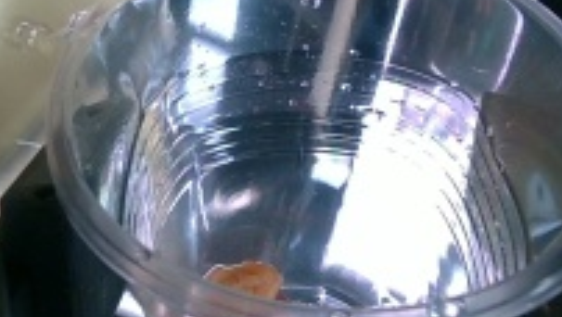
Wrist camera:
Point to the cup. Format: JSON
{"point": [326, 182]}
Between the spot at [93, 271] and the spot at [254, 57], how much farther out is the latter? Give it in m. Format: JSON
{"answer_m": 0.05}
